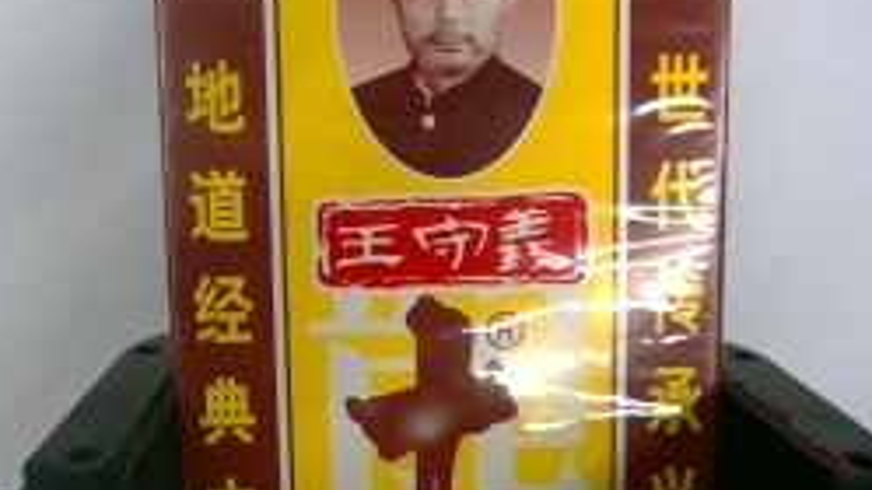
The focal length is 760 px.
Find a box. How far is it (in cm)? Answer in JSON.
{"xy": [443, 78], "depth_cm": 6.9}
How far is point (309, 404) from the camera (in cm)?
7.3
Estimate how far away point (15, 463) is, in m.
0.125
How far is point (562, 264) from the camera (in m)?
0.071
